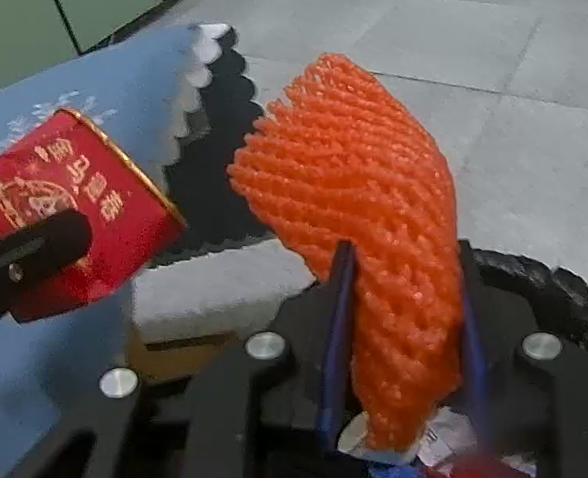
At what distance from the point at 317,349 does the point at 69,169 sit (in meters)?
0.14

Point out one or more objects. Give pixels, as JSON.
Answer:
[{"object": "orange foam net sleeve", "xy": [368, 190]}]

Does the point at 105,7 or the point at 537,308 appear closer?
the point at 537,308

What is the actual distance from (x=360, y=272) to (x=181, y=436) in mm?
54

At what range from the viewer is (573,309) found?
0.35 m

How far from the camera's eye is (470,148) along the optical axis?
92.7cm

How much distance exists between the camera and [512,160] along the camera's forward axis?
871mm

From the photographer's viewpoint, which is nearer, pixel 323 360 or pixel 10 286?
pixel 323 360

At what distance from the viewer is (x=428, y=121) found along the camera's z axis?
101.6 centimetres

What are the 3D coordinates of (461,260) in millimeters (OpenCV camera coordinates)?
(37, 6, 105)

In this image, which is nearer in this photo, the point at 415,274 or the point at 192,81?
the point at 415,274

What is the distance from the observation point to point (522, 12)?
1.21 m

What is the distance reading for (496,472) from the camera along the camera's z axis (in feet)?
1.56

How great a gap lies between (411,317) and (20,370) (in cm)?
21.7

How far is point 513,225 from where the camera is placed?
30.78 inches

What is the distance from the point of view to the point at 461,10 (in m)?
1.30

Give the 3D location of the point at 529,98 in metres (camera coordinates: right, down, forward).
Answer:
(0.529, -0.309, 0.966)

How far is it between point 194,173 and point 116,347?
1.326ft
